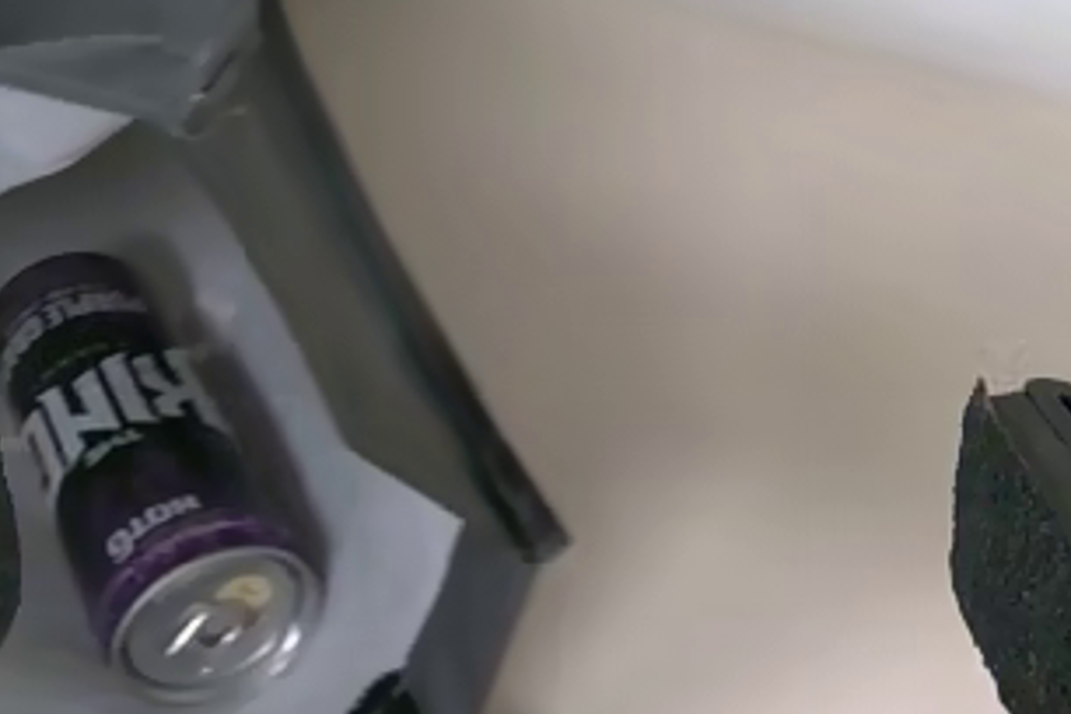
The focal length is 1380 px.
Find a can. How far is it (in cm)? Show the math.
Pixel: (197, 582)
Edge pixels: (56, 524), (230, 427)
Apparent span = √((230 - 56)² + (524 - 427)²) = 199 px
Actual span ≈ 5.2 cm
Distance from the camera = focal length × actual span / apparent span = 1380 × 5.2 / 199 = 36.1 cm
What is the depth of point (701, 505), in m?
0.401
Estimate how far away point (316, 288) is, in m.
0.257
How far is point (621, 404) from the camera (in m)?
0.425
